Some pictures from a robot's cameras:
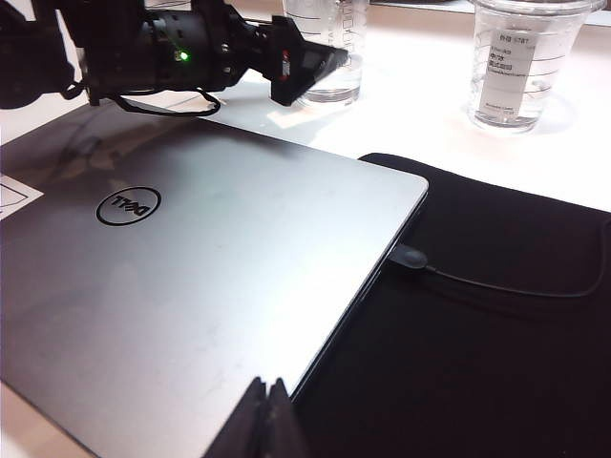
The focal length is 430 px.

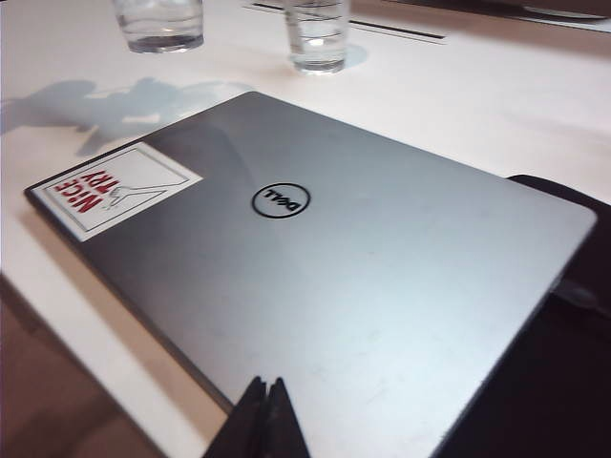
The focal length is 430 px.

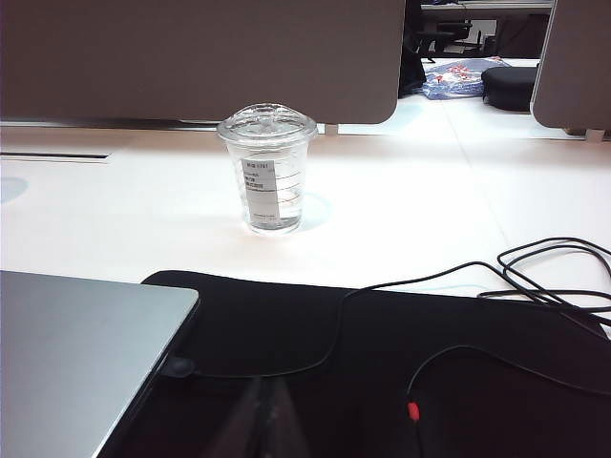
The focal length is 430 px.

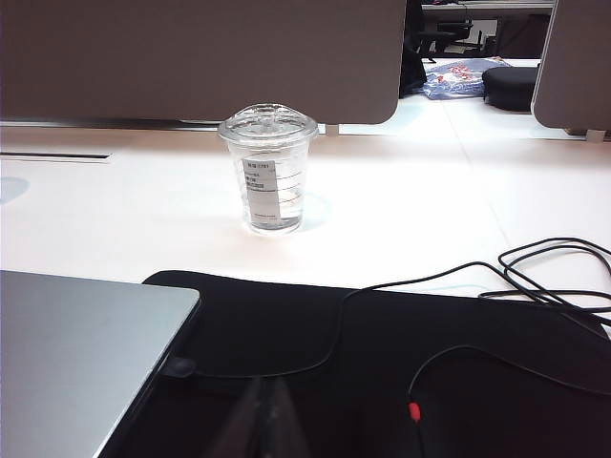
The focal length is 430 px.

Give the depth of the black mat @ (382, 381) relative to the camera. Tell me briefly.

About 0.274 meters from the camera.

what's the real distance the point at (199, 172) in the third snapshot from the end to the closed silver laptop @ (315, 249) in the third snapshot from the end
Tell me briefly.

Close to 0.123 meters.

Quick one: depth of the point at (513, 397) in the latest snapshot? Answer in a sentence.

That's 0.261 meters.

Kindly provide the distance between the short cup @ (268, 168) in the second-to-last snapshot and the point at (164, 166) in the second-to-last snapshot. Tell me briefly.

Estimated: 0.273 meters.

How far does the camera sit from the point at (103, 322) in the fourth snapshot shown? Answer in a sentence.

The camera is 0.300 meters from the point at (103, 322) in the fourth snapshot shown.

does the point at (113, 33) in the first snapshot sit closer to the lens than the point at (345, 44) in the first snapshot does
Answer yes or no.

Yes.

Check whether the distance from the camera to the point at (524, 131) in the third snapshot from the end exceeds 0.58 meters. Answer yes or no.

No.

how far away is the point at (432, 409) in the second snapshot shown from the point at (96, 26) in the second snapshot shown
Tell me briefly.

Roughly 0.789 meters.

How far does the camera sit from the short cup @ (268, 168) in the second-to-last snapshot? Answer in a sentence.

I'd estimate 0.398 meters.

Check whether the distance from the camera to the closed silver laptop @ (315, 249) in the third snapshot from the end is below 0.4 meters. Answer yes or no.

Yes.

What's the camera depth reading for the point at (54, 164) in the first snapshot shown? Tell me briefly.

About 0.322 meters.

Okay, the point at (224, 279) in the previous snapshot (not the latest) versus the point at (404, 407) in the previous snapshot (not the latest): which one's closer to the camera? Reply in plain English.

Should be the point at (404, 407) in the previous snapshot (not the latest).

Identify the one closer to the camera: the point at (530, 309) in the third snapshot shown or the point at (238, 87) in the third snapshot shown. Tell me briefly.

The point at (530, 309) in the third snapshot shown.

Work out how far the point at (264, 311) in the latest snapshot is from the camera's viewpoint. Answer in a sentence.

The depth is 0.333 meters.

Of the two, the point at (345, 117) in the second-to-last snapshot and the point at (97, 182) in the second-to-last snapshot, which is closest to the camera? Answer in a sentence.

It's the point at (97, 182) in the second-to-last snapshot.

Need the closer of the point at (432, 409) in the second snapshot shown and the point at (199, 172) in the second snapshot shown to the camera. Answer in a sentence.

Pretty sure it's the point at (432, 409) in the second snapshot shown.

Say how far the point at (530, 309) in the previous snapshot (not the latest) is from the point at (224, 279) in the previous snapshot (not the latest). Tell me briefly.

approx 0.244 meters

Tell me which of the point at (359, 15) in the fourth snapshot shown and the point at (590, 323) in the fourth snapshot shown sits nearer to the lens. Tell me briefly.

Closer: the point at (590, 323) in the fourth snapshot shown

